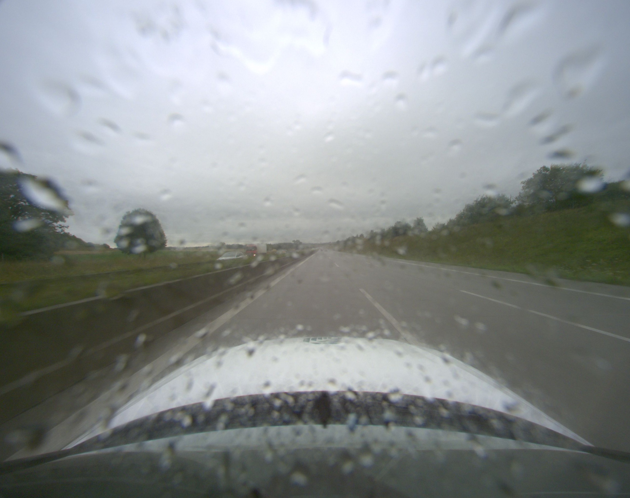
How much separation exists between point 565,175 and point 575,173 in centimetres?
83

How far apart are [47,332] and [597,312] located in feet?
31.8

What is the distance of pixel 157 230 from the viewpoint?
145 ft

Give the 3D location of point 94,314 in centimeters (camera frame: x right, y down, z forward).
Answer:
(-299, 88, 313)

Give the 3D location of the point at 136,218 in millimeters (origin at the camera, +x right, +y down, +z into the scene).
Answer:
(-31958, -4959, 41111)

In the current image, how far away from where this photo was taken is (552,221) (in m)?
22.4

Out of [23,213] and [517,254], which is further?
[23,213]

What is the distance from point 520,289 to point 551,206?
26.1 meters

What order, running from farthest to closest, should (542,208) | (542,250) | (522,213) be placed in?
(522,213), (542,208), (542,250)

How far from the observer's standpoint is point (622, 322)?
466 centimetres

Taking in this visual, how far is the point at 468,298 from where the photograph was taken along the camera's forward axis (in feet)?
23.0

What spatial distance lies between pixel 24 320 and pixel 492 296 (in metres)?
9.69

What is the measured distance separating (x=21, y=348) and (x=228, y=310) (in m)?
3.56

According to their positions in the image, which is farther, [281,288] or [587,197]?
[587,197]

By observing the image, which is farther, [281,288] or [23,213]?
[23,213]

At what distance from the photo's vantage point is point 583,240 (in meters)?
16.6

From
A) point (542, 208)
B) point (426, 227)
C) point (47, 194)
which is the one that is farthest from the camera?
point (426, 227)

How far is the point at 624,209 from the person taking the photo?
17.8m

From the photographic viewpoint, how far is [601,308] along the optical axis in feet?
18.5

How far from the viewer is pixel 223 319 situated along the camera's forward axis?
5.23 meters

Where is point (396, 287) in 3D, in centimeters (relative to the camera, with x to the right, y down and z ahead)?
(299, 153, 911)

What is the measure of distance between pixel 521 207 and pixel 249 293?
37.4 m

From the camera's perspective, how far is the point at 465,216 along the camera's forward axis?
1712 inches
